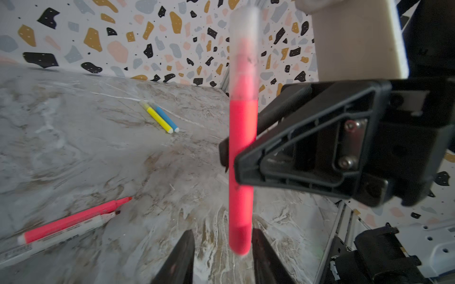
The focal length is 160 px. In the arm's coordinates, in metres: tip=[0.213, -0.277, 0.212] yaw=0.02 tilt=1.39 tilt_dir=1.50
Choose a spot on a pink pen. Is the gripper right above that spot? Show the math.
Pink pen: pixel (242, 123)
Where the gripper would land: below the picture
Offset right in the picture ≈ -0.015 m
Offset up in the picture ≈ 0.030 m
Picture right, in the arm's axes = (cos(yaw), sin(yaw)) = (cos(0.02), sin(0.02)) = (1.000, 0.020)
Picture up, in the arm's axes = (-sin(yaw), cos(yaw)) = (-0.020, 1.000)
Move = offset right × picture right + offset up × picture up = -0.015 × (1.000, 0.020) + 0.030 × (-0.020, 1.000) = (-0.016, 0.030) m
Target = tip + move = (0.213, -0.277) + (-0.016, 0.030) = (0.197, -0.247) m
Length of the move = √((-0.016)² + 0.030²) = 0.034 m
Lined up (within 0.02 m)? 0.034 ≥ 0.02, so no
